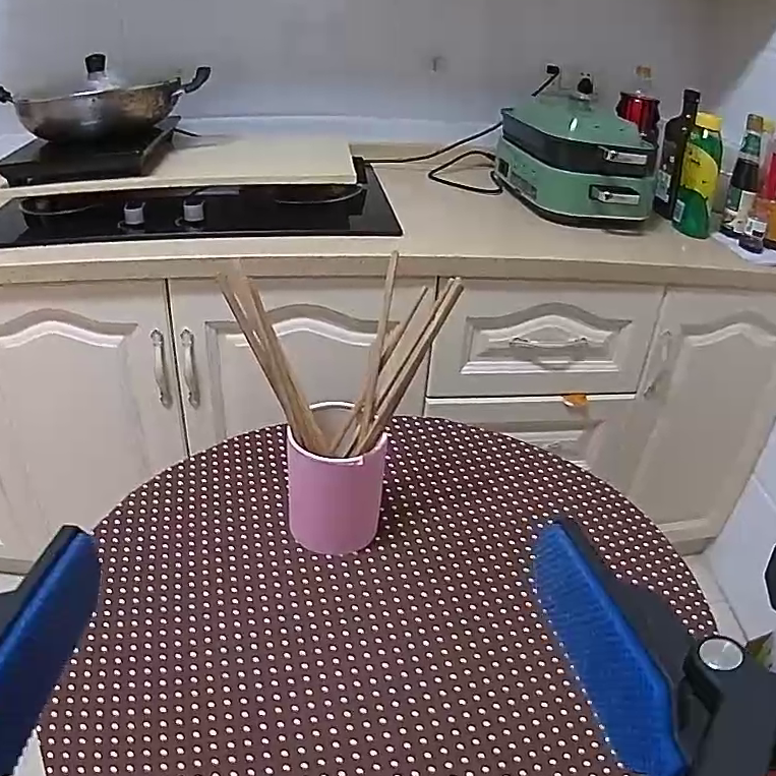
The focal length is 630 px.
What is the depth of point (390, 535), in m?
0.547
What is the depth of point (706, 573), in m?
1.282
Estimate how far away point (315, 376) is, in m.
1.003
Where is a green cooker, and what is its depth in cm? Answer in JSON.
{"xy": [579, 166], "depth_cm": 96.8}
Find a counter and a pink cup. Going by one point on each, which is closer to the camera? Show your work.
Counter: at (518, 242), depth ≈ 95.2 cm
Pink cup: at (337, 491), depth ≈ 49.0 cm
Compare the depths: 49.0 < 95.2
Answer: pink cup
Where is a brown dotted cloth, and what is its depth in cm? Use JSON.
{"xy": [365, 751], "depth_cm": 36.8}
